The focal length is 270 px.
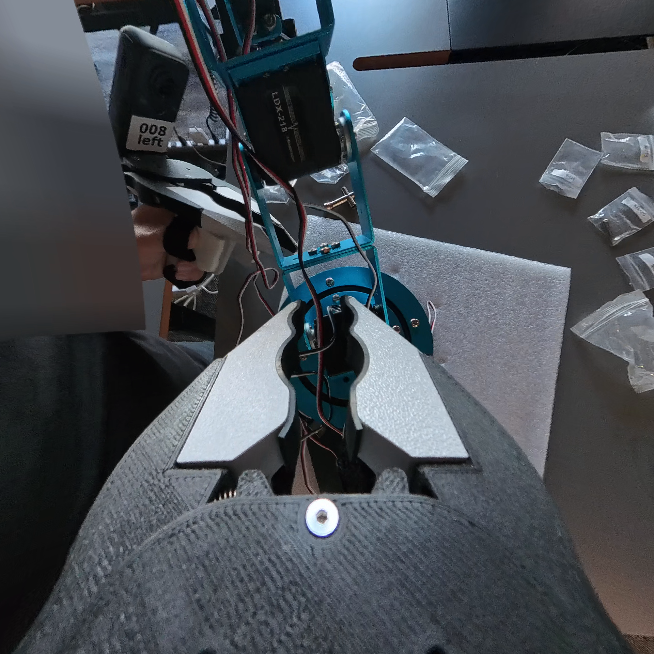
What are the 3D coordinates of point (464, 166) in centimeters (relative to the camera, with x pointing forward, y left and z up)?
(30.6, -15.3, 17.9)

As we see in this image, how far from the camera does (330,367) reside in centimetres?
17.9

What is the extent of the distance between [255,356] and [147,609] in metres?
0.063

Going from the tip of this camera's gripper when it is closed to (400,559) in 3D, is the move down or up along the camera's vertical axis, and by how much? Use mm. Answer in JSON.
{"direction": "down", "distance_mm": 51}

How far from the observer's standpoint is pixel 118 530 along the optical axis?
0.171 ft

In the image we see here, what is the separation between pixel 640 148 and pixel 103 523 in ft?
1.636

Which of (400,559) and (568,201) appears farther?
(568,201)

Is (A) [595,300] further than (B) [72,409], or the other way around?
(A) [595,300]

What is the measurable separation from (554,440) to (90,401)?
1.341 ft

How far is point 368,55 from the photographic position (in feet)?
1.110

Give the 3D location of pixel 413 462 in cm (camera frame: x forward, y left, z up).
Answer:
(6.3, -2.0, -3.1)

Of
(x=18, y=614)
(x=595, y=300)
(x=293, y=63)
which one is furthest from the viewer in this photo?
(x=595, y=300)

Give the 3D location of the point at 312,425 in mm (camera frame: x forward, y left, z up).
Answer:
(215, 11, -77)

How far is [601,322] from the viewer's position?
0.838ft

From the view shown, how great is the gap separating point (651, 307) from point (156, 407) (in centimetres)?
46.6

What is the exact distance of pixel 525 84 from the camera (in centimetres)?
31.6

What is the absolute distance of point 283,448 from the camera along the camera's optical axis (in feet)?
0.236

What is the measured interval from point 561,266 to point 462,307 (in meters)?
0.111

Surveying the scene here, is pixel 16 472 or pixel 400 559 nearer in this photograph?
pixel 400 559

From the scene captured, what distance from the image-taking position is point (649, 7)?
320 millimetres

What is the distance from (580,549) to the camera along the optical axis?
241 millimetres

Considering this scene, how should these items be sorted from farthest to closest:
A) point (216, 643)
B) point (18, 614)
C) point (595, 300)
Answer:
point (595, 300) → point (18, 614) → point (216, 643)

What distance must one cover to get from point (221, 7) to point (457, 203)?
263 mm

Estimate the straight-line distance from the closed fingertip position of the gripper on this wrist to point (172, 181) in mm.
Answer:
184

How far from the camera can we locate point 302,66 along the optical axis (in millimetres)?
119

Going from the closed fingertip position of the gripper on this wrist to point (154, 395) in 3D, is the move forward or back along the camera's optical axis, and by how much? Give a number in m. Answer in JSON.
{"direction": "forward", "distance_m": 0.122}

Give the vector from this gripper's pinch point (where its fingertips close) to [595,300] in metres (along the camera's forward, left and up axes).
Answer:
(0.120, -0.269, 0.013)
